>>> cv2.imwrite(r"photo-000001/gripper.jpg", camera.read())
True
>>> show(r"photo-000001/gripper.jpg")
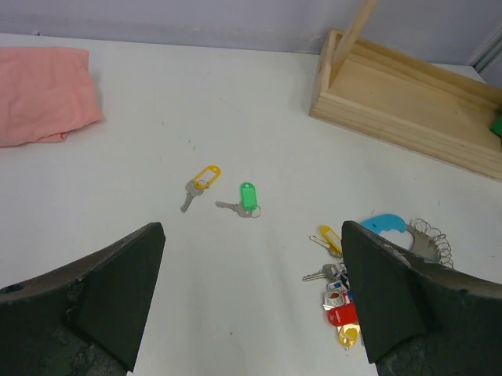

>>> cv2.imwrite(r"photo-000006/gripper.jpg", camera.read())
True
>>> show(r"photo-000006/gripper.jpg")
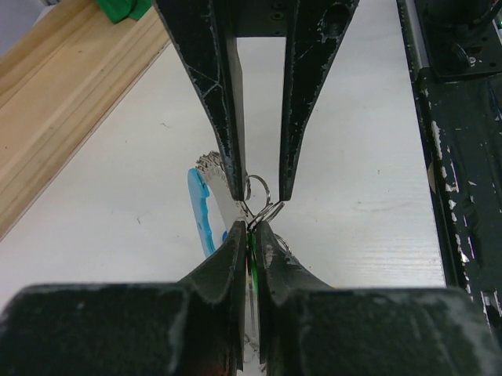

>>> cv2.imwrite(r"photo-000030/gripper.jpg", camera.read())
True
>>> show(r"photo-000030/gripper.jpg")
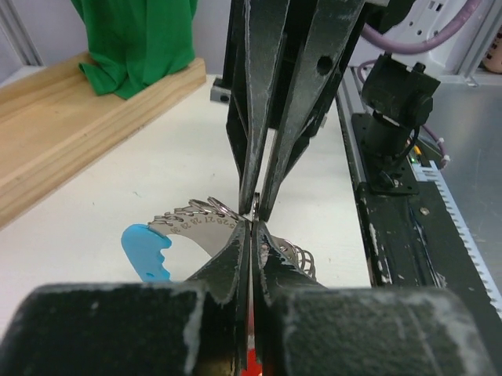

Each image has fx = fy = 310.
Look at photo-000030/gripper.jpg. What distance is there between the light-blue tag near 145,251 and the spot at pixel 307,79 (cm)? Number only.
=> 15.9
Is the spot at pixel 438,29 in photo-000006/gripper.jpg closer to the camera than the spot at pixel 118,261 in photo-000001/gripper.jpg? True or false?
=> False.
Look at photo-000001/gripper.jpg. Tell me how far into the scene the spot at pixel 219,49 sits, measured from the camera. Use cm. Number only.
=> 60.1
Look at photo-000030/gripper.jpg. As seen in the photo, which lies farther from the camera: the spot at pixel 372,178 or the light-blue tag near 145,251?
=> spot at pixel 372,178
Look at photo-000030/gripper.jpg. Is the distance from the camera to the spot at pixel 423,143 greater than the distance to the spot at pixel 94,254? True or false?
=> True.
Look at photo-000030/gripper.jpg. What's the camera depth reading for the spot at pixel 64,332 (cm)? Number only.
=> 3.1
